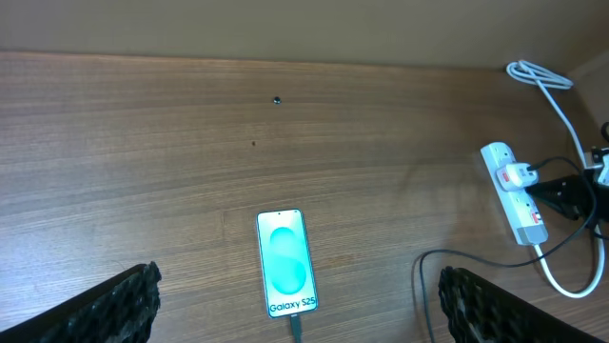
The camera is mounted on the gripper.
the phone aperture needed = 7 centimetres.
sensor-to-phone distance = 43 centimetres.
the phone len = 14 centimetres.
